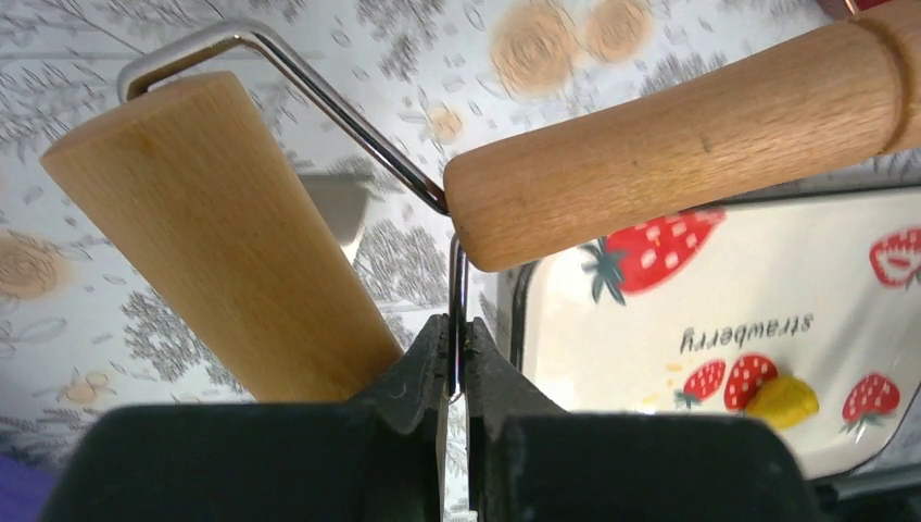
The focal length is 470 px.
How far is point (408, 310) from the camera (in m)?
0.246
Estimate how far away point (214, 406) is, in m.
0.035
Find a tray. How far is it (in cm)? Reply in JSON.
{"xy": [733, 296], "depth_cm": 29.9}
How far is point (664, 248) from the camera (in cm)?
26.8
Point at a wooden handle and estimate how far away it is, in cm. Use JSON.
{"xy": [174, 171], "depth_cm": 8.7}
